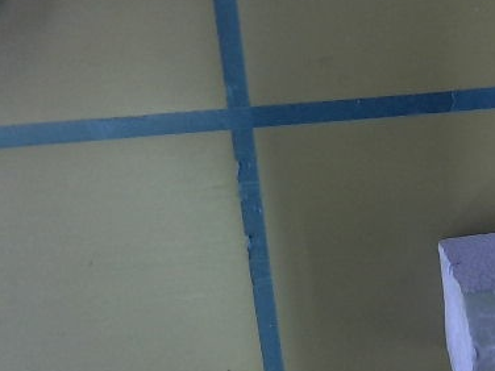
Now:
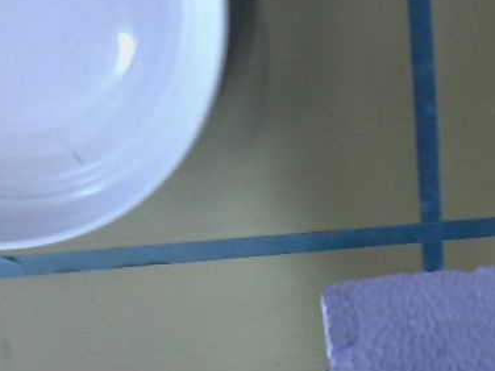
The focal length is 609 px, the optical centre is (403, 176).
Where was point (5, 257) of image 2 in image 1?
out of view
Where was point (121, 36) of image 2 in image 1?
out of view
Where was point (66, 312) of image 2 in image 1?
out of view
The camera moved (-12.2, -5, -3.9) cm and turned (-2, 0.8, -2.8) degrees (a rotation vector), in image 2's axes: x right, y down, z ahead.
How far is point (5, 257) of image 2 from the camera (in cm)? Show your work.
In image 1: out of view, so can't triangulate
Depth by eye: about 27.1 cm
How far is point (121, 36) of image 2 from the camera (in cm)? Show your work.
In image 1: out of view, so can't triangulate
Depth by eye: about 24.2 cm
